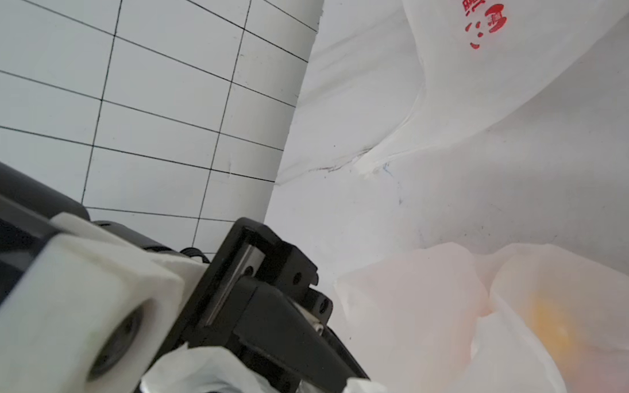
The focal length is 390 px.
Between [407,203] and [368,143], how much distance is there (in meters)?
0.111

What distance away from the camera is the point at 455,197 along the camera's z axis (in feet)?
1.371

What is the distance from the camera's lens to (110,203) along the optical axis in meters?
0.629

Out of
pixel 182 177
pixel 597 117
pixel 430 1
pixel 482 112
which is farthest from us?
pixel 182 177

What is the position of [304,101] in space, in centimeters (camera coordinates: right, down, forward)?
(-1.1, -15.2, 68.3)

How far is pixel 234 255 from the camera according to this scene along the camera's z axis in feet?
0.552

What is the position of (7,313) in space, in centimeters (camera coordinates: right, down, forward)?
(-6.1, 2.2, 8.9)

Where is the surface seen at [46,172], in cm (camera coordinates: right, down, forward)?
(-34.1, -2.7, 57.5)

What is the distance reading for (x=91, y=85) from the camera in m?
0.576

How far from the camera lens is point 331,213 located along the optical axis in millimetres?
590

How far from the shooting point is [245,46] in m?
0.672

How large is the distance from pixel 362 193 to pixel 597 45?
0.318 meters

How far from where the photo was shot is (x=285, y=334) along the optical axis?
0.473ft

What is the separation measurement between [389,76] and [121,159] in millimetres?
403

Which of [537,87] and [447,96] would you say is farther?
[447,96]

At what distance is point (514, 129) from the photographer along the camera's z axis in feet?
1.215

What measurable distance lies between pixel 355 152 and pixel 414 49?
0.508ft

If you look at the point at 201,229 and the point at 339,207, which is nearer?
the point at 339,207

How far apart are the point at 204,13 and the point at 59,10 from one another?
174 millimetres

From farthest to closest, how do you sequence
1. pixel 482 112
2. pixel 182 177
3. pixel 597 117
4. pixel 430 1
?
pixel 182 177, pixel 430 1, pixel 482 112, pixel 597 117

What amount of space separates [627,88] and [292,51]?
544mm

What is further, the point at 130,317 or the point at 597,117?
the point at 597,117

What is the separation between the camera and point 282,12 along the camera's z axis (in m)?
0.690
